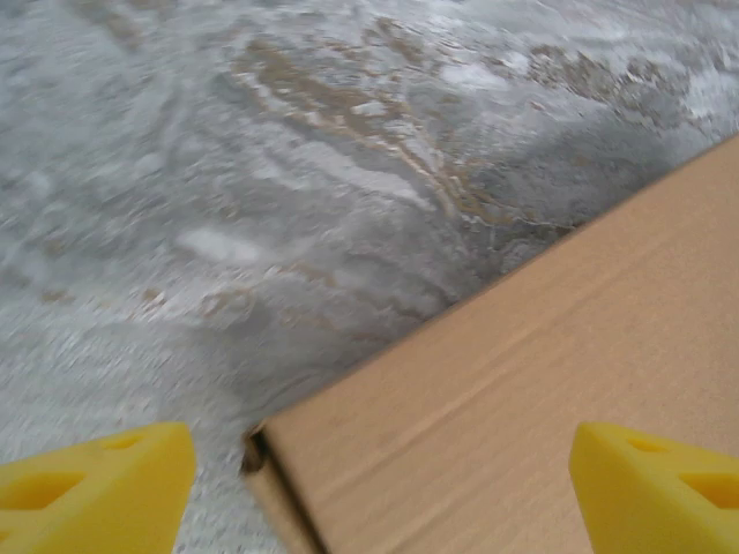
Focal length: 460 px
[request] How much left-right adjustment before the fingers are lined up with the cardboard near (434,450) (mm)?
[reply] Right: 18 millimeters
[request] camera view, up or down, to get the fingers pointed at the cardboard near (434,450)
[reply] Down
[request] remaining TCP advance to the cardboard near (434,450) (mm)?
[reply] 43 millimeters
